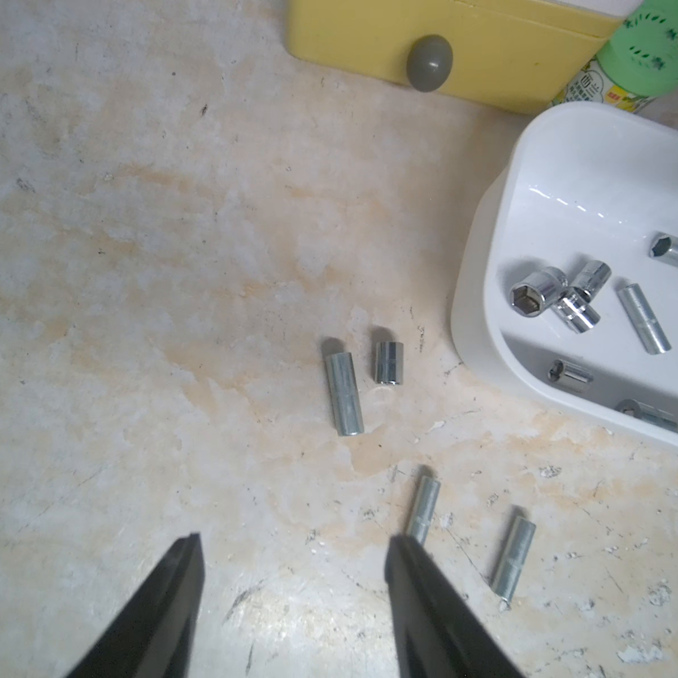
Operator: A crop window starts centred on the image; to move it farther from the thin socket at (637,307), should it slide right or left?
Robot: left
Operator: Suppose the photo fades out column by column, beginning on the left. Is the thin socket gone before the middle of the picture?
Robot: no
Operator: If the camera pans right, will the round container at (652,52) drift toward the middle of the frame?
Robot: yes
